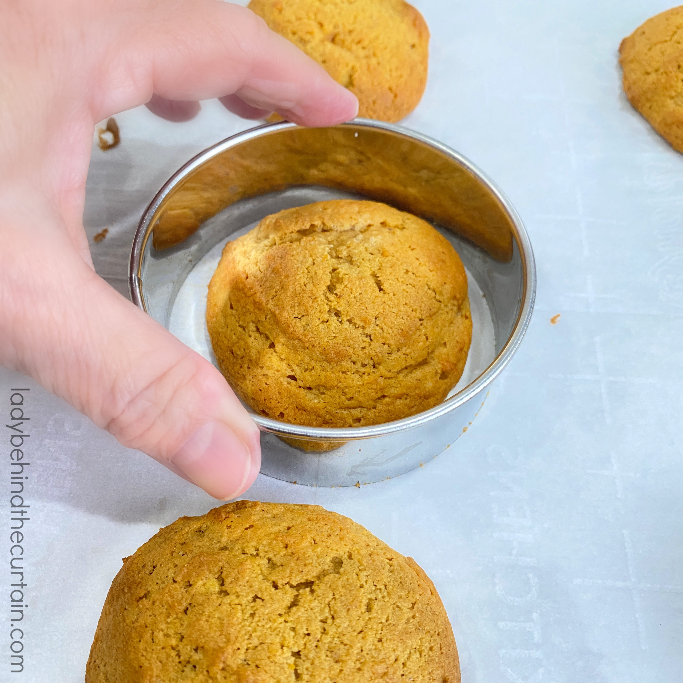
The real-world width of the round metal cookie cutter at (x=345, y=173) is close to 8.1 centimetres.
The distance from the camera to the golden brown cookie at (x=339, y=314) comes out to 19.2 centimetres.
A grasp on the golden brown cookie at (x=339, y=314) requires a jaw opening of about 5.4 centimetres.
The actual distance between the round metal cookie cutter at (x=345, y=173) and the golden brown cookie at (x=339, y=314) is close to 4.5 centimetres.
